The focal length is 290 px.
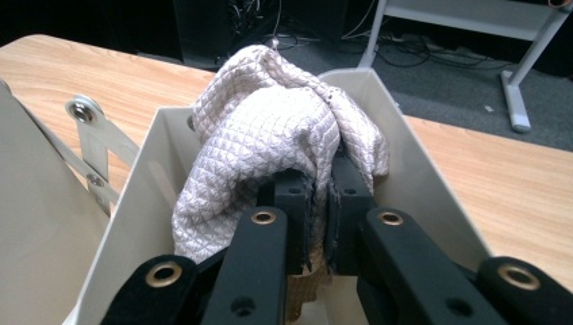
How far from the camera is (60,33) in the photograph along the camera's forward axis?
1.056 metres

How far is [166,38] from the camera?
1.314m

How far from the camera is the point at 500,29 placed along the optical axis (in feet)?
4.452

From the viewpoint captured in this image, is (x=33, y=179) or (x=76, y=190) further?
(x=76, y=190)

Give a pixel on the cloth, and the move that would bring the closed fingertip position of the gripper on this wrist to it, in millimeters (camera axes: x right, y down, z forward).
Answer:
(270,127), offset (-13, -16, -27)

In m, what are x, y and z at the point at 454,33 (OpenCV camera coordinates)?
(0.972, -0.742, 1.678)

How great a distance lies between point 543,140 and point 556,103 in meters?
0.336

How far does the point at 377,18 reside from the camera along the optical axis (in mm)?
1482

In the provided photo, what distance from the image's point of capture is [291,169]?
0.292 ft

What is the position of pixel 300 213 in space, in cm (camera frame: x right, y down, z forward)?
(0.4, 1.3, 7.8)

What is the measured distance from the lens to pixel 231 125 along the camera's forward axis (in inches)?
3.44

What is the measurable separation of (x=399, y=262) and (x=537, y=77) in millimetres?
2061

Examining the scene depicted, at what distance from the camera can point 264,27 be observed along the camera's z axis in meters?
1.699

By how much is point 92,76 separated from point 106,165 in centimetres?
30.7

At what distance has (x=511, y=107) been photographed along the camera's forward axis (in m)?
1.331

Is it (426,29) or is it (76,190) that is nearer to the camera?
(76,190)

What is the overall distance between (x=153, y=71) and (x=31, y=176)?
0.969 feet

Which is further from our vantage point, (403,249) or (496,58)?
(496,58)
